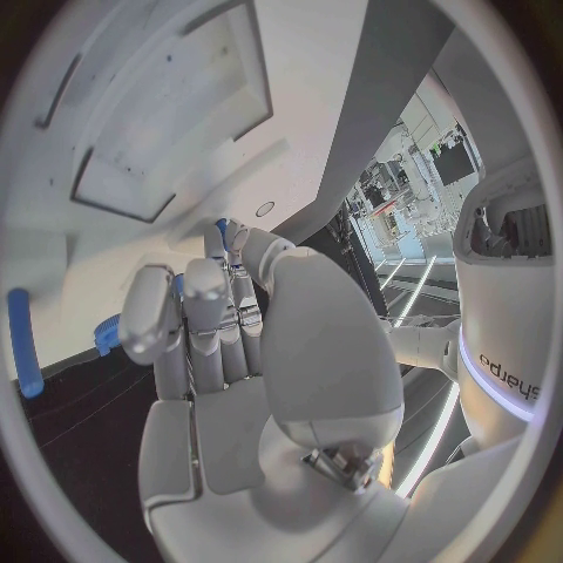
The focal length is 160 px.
Query: For my depth test, please say which of the spot at pixel [305, 174] and the spot at pixel [135, 230] is the farther object.
Result: Looks like the spot at pixel [305, 174].
Query: Range to the spot at pixel [378, 170]?
Result: Depth: 247.9cm.
Query: Camera-to-spot at pixel [366, 178] range?
Result: About 257.4cm.
Query: Next: the spot at pixel [320, 167] or the spot at pixel [397, 339], which is closer to the camera?
Result: The spot at pixel [320, 167] sits closer.
Query: Depth estimate for the spot at pixel [414, 333], please.
Result: Depth: 32.4cm.
Query: Roughly how far is the spot at pixel [397, 339] from the spot at pixel [320, 167] in the actual scene?
Result: Close to 43.2cm.
